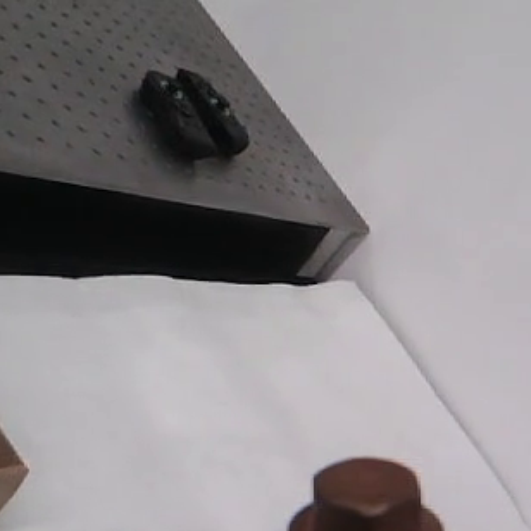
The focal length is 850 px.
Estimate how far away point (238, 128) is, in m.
0.779
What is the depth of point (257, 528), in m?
0.565
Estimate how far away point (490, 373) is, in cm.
83.2
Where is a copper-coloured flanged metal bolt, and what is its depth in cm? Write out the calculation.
Location: (364, 526)
Edges: (295, 518), (435, 518)
Span in the image = 435 − 295 = 140 px
Physical span ≈ 1.8 cm
Depth = focal length × physical span ÷ span in the image = 850 × 1.8 ÷ 140 = 10.9 cm
